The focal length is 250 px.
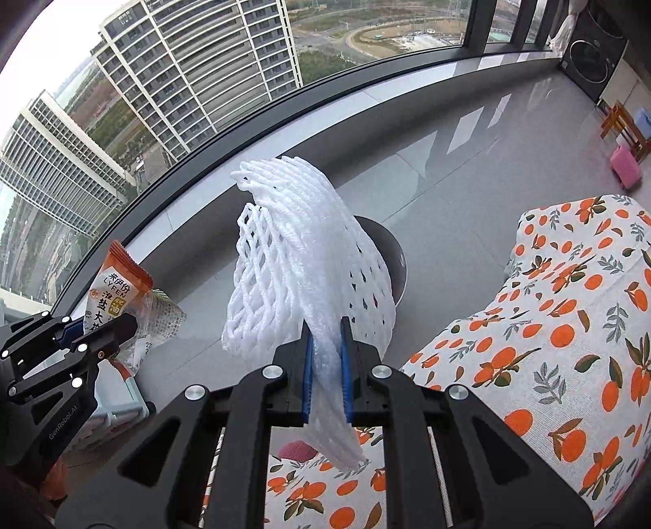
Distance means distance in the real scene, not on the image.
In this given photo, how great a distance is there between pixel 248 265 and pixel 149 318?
79mm

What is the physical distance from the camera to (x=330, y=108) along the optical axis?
0.75 m

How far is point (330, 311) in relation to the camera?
0.11 m

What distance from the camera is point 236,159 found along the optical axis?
719 mm

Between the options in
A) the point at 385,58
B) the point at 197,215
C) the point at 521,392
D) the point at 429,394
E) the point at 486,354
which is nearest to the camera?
the point at 429,394

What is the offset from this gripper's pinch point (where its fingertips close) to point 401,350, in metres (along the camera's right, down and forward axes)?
(0.218, 0.220, 0.534)

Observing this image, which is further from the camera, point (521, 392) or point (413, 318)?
point (413, 318)

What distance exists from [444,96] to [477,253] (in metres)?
0.76

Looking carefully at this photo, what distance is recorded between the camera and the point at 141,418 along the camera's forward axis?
1.956ft

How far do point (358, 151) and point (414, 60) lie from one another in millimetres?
565

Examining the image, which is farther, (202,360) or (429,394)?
(202,360)

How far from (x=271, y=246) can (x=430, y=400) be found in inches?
4.11

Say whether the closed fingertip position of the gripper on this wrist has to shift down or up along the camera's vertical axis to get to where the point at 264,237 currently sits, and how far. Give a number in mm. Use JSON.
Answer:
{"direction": "up", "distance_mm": 50}

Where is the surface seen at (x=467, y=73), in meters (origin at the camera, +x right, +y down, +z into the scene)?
(0.696, -0.912, 0.810)

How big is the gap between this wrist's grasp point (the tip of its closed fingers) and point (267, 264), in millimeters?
47

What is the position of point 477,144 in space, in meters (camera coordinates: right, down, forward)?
(0.684, -0.521, 0.879)

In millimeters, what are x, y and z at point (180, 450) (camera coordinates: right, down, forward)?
(-36, 47, 41)

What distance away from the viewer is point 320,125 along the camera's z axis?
729 mm

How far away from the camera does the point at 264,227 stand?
139 mm

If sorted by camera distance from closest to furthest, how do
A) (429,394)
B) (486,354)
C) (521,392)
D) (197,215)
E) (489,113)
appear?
(429,394)
(521,392)
(486,354)
(197,215)
(489,113)

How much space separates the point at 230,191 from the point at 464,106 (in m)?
1.21

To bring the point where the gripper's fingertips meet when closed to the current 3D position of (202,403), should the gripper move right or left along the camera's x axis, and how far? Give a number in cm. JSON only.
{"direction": "left", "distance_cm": 3.8}

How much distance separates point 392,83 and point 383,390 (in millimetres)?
1055

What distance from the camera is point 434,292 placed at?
0.70 m

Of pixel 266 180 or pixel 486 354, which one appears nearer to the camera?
pixel 266 180

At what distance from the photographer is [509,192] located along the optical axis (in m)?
0.79

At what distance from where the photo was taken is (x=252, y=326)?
124mm
